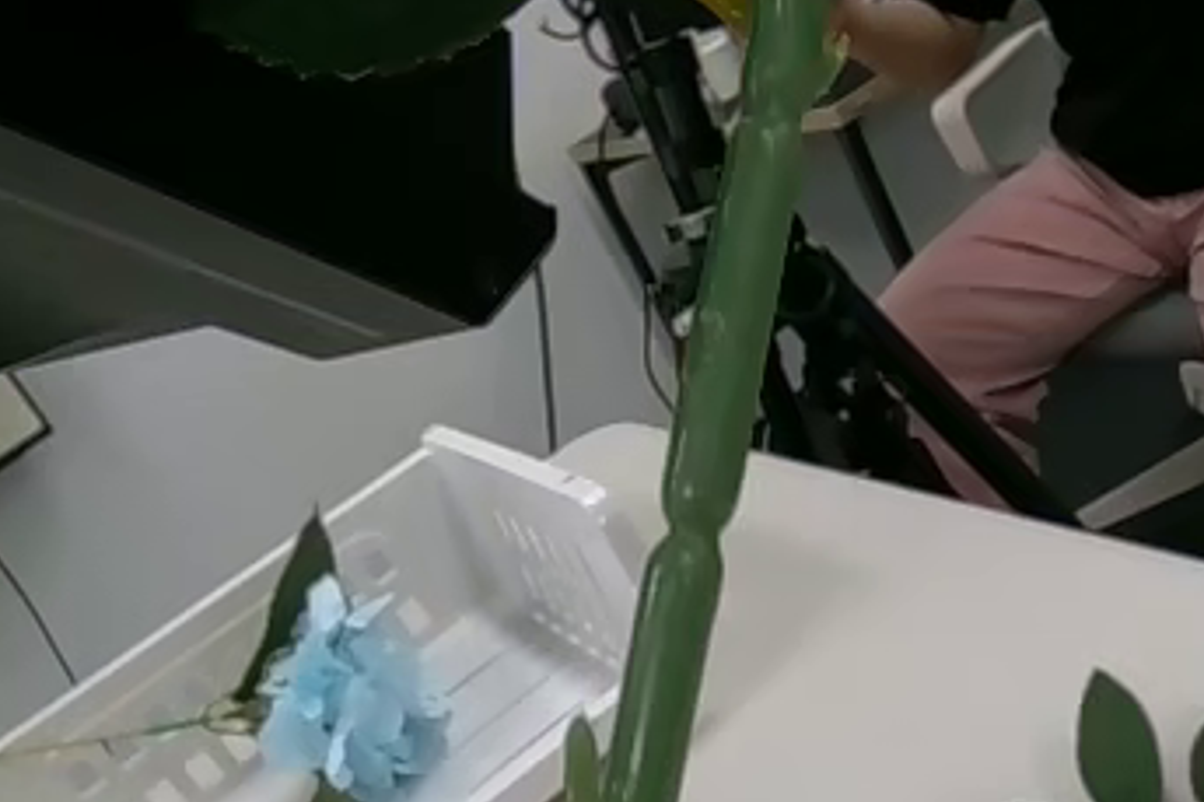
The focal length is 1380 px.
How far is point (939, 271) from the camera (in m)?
1.495
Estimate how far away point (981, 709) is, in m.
0.601
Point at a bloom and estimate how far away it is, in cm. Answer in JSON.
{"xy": [355, 702], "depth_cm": 71.7}
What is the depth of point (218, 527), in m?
2.308
